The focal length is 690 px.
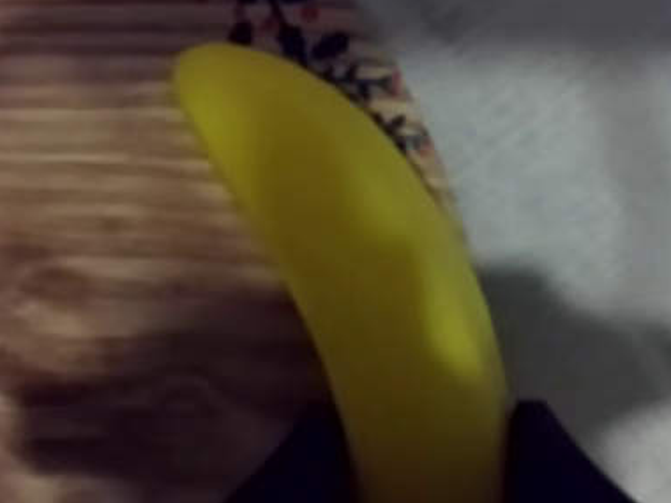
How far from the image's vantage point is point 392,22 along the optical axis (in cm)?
14.0

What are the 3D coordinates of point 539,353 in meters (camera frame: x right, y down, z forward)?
(0.046, 0.023, 0.150)

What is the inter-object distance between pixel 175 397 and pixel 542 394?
0.083 m

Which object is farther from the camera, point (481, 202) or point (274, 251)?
point (481, 202)

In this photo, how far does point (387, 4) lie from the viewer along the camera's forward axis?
0.139 metres

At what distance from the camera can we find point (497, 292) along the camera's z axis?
0.147m

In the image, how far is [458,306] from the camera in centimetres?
11.4

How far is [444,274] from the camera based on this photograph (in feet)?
0.374

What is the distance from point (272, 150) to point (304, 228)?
0.015 m

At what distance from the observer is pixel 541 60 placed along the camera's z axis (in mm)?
142

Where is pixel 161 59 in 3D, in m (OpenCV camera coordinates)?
(-0.036, -0.039, 0.134)

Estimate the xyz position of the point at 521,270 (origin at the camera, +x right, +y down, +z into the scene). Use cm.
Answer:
(4.1, 0.4, 14.7)

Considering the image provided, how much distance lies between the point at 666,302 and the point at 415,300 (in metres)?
0.075

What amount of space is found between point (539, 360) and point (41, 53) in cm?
13.0

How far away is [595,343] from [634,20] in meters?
0.077

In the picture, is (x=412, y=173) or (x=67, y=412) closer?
(x=412, y=173)

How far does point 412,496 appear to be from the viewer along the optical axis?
114 mm

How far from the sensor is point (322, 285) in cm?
11.6

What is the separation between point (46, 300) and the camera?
14.1cm

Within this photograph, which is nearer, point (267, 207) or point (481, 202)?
point (267, 207)

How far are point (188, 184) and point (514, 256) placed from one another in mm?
71
